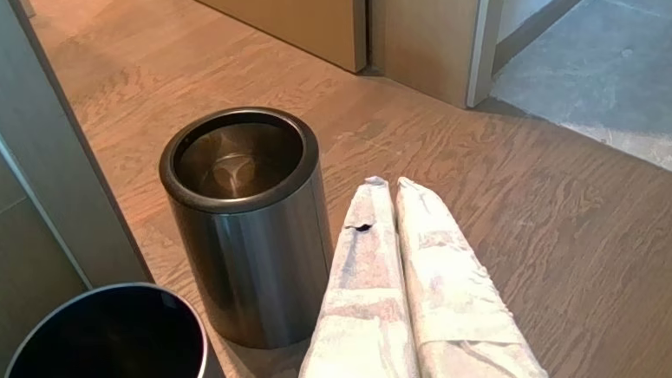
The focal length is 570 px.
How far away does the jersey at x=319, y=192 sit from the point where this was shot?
not in this picture
What is the depth value of point x=275, y=203?
0.692 metres
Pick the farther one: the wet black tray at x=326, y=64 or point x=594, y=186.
can't see any wet black tray
Depth-wise, the bin at x=244, y=219 or point x=577, y=63: which comes first?
the bin at x=244, y=219
Is it point x=499, y=227 or point x=256, y=335 that's closer to the camera?
point x=256, y=335
